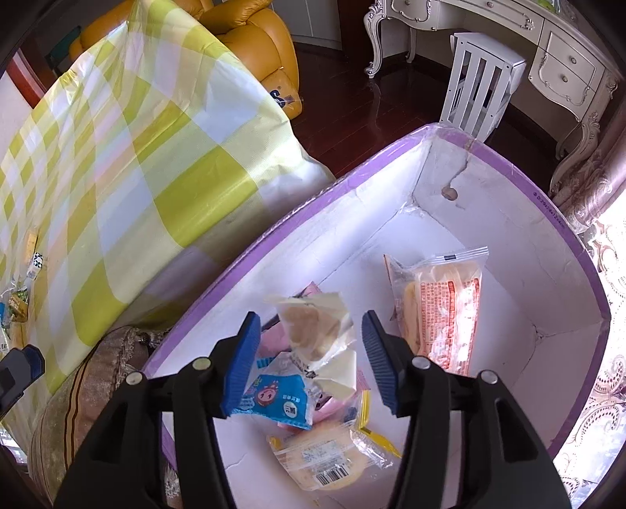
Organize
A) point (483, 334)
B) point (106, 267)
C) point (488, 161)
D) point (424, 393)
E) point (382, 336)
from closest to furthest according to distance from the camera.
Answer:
point (424, 393), point (382, 336), point (106, 267), point (488, 161), point (483, 334)

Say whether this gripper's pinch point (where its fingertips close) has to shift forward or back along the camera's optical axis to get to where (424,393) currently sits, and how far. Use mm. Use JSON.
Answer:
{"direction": "back", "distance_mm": 72}

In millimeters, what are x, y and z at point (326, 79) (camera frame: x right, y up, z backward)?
(85, 1045, -1133)

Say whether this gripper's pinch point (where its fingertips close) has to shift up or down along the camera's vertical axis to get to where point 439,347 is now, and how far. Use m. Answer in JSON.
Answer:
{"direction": "down", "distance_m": 0.026}

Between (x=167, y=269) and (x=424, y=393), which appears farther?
(x=167, y=269)

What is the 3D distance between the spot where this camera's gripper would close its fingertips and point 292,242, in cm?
5.3

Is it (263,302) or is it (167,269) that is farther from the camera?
(263,302)

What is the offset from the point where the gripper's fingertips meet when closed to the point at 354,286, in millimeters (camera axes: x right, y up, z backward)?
(41, 8, -103)

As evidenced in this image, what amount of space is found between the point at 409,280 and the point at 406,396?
0.355 feet

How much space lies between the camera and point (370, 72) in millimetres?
1056

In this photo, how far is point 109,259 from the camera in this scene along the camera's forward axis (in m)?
0.120

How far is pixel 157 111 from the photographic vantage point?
0.556 ft

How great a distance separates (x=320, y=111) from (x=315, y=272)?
3.520 ft

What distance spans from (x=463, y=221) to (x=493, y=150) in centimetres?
9.2

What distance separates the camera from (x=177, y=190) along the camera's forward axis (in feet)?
0.421

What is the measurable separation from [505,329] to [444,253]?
114 millimetres

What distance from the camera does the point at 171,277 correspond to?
0.153m

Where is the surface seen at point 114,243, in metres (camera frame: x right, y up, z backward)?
(-0.134, 0.010, -0.124)

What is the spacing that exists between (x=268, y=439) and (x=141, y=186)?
0.749ft

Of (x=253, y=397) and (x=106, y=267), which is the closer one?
(x=106, y=267)

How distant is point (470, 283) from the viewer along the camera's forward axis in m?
0.138

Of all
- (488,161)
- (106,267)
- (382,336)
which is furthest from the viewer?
(488,161)

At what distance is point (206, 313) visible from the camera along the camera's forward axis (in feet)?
0.438

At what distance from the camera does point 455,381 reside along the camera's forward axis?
2.54 inches

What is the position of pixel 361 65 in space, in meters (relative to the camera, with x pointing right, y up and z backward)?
(0.306, 1.193, -1.127)

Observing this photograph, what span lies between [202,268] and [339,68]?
5.264 ft

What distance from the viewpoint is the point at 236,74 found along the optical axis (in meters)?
0.127
